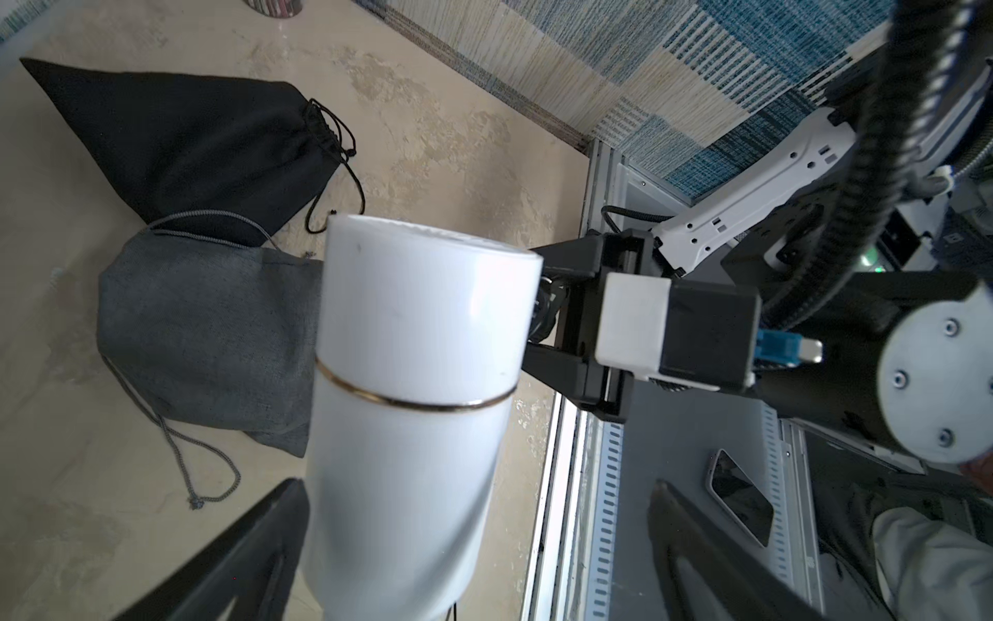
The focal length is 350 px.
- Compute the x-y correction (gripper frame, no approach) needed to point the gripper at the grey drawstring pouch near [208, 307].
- 24.4 cm left, then 5.8 cm down.
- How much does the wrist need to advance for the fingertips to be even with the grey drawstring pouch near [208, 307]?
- Approx. 21.6 cm.
